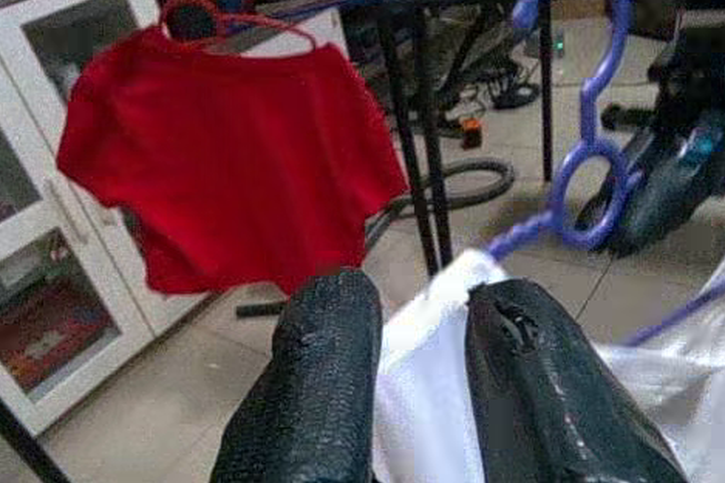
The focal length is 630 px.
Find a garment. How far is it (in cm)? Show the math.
Position in the image: (252, 164)
Edge pixels: (60, 149), (404, 185)
Size in pixels = √((404 - 60)² + (185 - 149)²) = 346 px
Real size ≈ 44.9 cm
Distance = focal length × real size / size in pixels = 630 × 44.9 / 346 = 81.8 cm
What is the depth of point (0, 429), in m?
0.681
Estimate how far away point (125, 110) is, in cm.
76.8
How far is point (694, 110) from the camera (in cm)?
25.7
